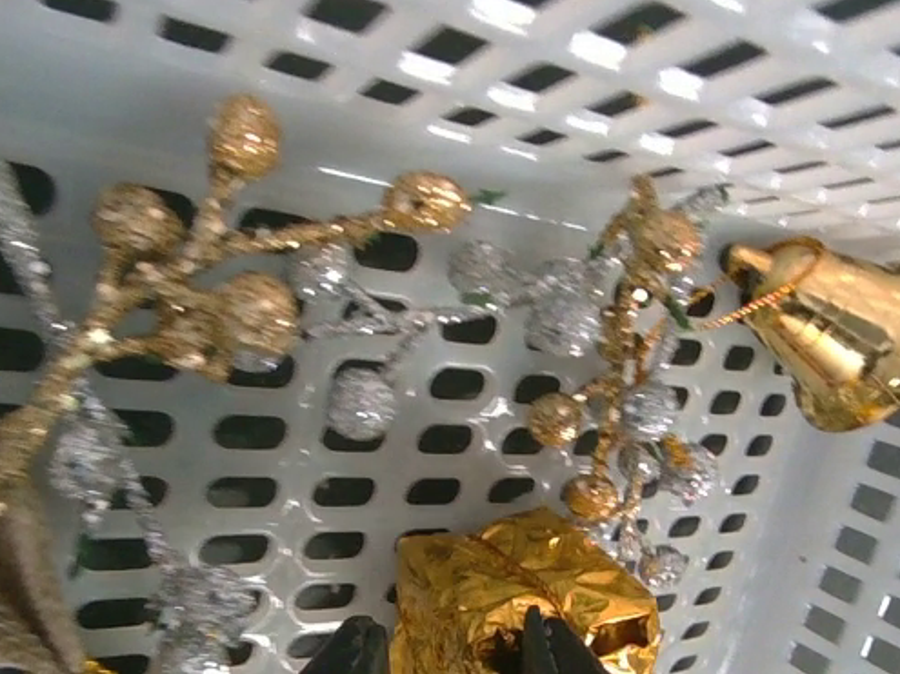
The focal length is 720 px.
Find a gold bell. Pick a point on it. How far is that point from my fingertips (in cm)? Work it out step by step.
Where the fingertips would meet: at (459, 654), depth ≈ 9.6 cm
Gold bell: at (862, 333), depth ≈ 12.2 cm
Forward = object depth - fingertip depth = 12.2 - 9.6 = 2.6 cm
Right of the fingertips ≈ 6.9 cm
Down from the fingertips ≈ -4.6 cm
Distance = √(forward² + right² + down²) = √(2.6² + 6.9² + (-4.6)²) = 8.7 cm
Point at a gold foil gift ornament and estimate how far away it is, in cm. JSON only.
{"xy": [466, 587], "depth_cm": 10.0}
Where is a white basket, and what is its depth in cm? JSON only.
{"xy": [846, 673], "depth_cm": 16.1}
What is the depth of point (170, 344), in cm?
8.1
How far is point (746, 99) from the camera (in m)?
0.07
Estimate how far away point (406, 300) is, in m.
0.11
